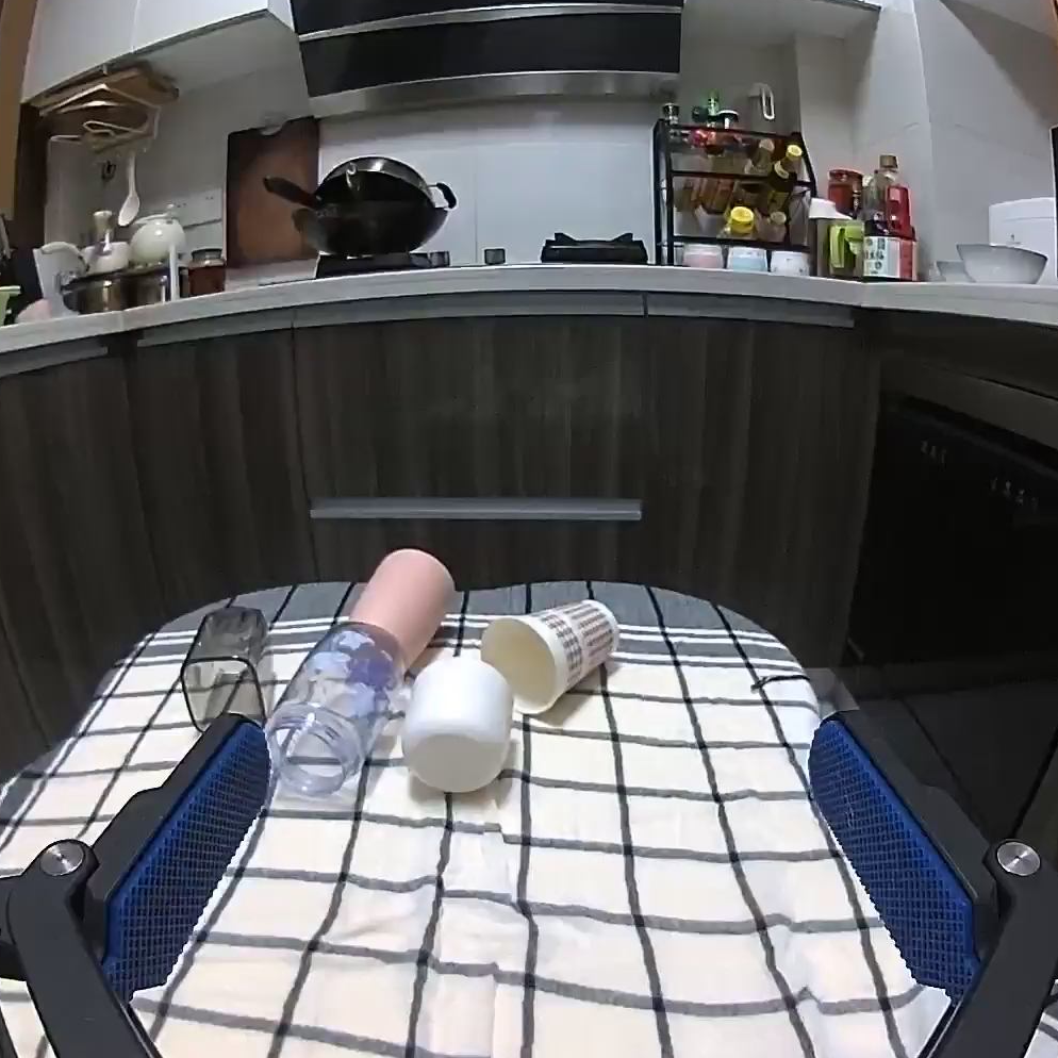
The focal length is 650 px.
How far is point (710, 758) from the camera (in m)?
0.404
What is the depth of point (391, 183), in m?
1.093
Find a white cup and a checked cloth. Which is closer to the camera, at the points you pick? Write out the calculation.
White cup: at (455, 738), depth ≈ 35.8 cm
Checked cloth: at (621, 963), depth ≈ 25.8 cm
Depths: 25.8 < 35.8
Closer: checked cloth
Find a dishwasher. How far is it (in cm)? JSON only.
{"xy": [998, 497], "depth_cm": 63.5}
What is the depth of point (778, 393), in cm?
101.5
